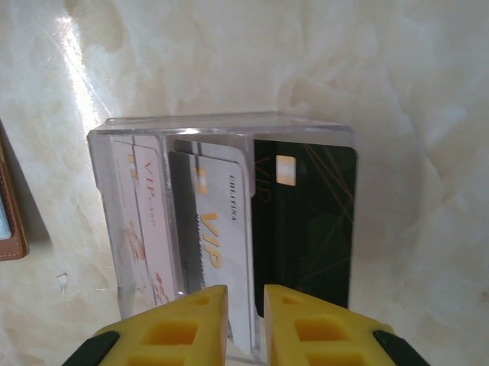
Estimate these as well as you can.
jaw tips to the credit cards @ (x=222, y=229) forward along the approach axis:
0.035 metres.
